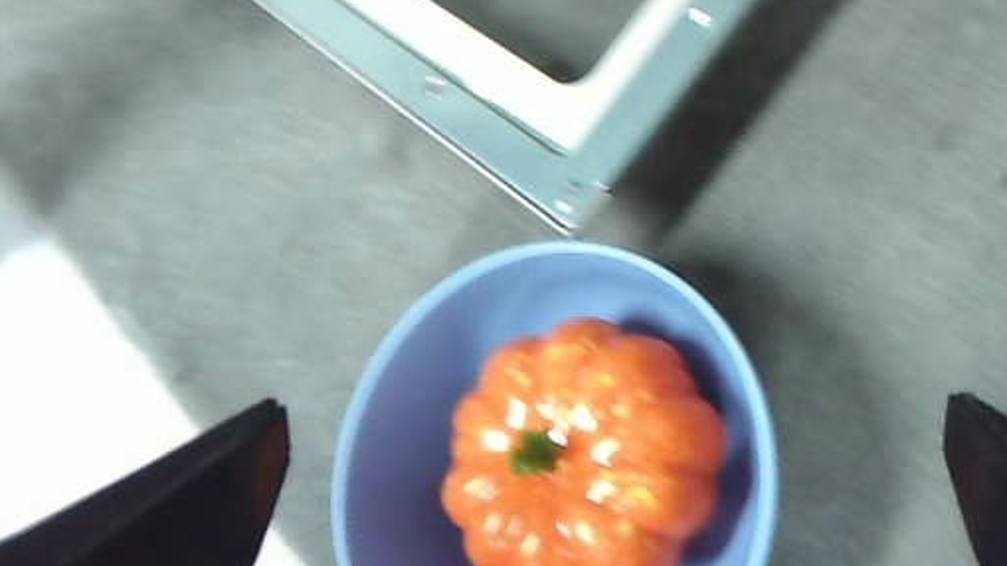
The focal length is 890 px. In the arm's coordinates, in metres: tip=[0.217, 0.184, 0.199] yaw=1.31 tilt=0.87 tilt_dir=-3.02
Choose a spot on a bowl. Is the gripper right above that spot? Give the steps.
Bowl: at (392, 529)
Where the gripper would land: (844, 528)
Offset right in the picture ≈ -0.132 m
Offset up in the picture ≈ -0.002 m
Picture right, in the arm's axes = (cos(yaw), sin(yaw)) = (cos(1.31), sin(1.31)) = (0.258, 0.966)
Picture up, in the arm's axes = (-sin(yaw), cos(yaw)) = (-0.966, 0.258)
Move = offset right × picture right + offset up × picture up = -0.132 × (0.258, 0.966) + (-0.002) × (-0.966, 0.258) = (-0.032, -0.128) m
New position = tip + move = (0.217, 0.184) + (-0.032, -0.128) = (0.185, 0.056) m
Length of the move = √((-0.032)² + (-0.128)²) = 0.132 m
Lined up (within 0.02 m)? 0.132 ≥ 0.02, so no
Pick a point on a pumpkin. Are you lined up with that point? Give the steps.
Pumpkin: at (582, 464)
Where the gripper would land: (844, 528)
Offset right in the picture ≈ -0.058 m
Offset up in the picture ≈ 0.012 m
Picture right, in the arm's axes = (cos(yaw), sin(yaw)) = (cos(1.31), sin(1.31)) = (0.258, 0.966)
Picture up, in the arm's axes = (-sin(yaw), cos(yaw)) = (-0.966, 0.258)
Move = offset right × picture right + offset up × picture up = -0.058 × (0.258, 0.966) + 0.012 × (-0.966, 0.258) = (-0.027, -0.053) m
New position = tip + move = (0.217, 0.184) + (-0.027, -0.053) = (0.190, 0.131) m
Length of the move = √((-0.027)² + (-0.053)²) = 0.059 m
Lined up (within 0.02 m)? 0.059 ≥ 0.02, so no
